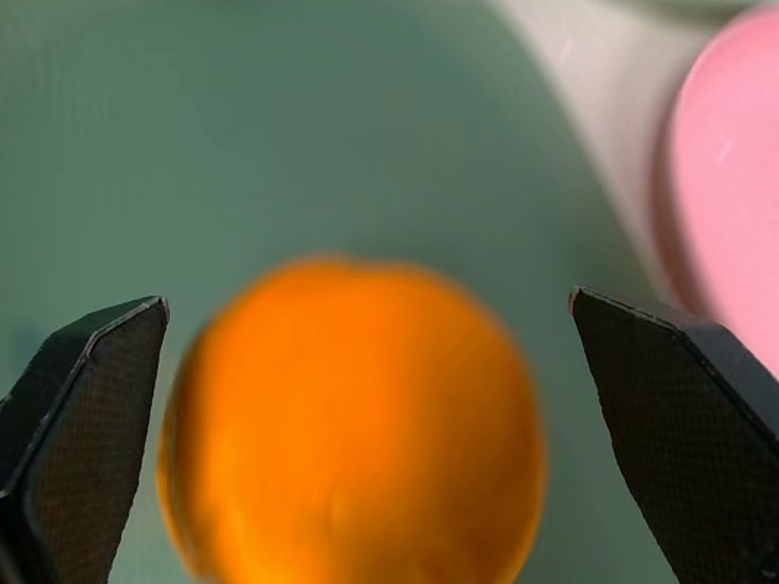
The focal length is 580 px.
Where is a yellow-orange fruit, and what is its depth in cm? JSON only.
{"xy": [352, 455], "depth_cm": 7.7}
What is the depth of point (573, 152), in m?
0.188
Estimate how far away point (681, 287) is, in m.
0.172
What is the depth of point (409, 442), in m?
0.078
